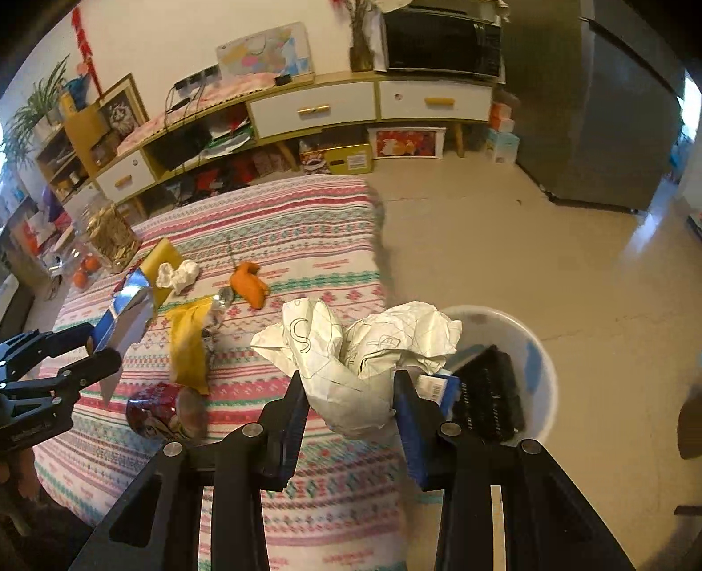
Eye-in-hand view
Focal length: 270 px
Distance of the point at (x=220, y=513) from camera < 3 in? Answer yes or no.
yes

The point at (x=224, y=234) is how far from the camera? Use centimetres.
39.2 cm

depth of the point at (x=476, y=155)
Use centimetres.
110.8 cm

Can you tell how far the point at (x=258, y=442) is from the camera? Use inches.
2.6 in

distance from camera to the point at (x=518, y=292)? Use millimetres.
633 mm

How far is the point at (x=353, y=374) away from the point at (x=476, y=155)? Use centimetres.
134.4 cm

